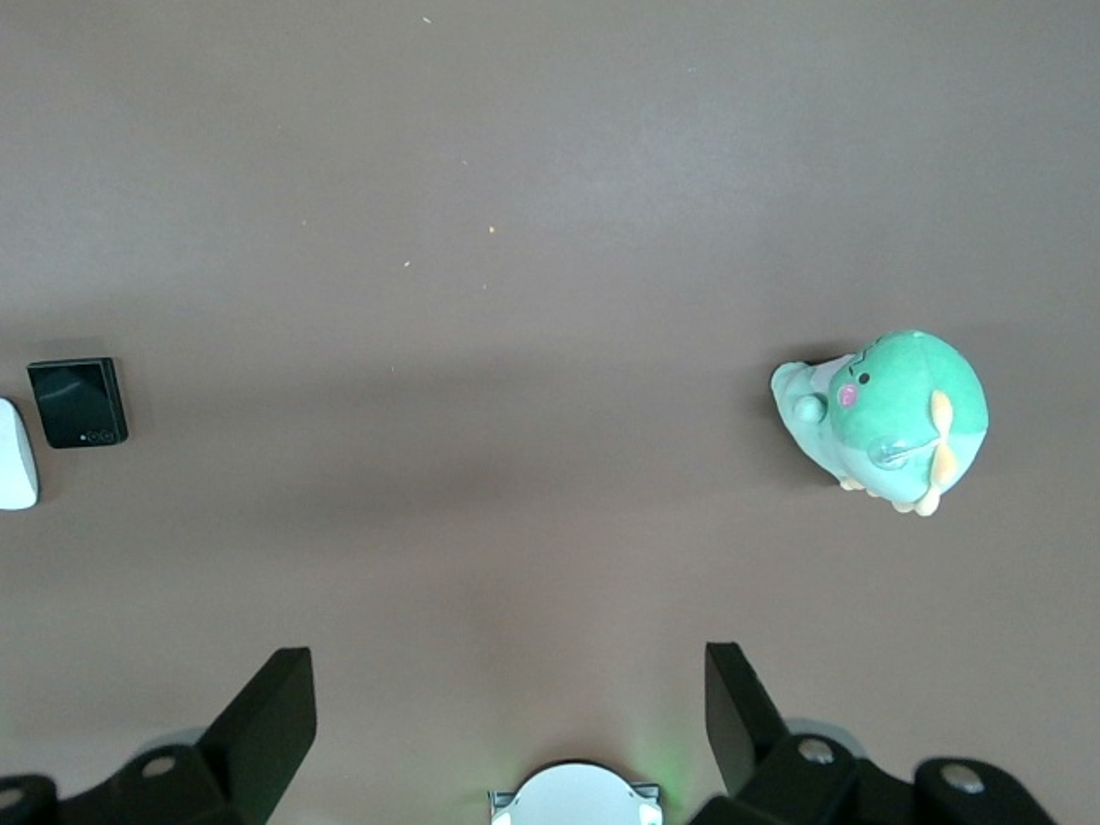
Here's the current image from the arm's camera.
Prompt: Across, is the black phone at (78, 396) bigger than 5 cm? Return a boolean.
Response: true

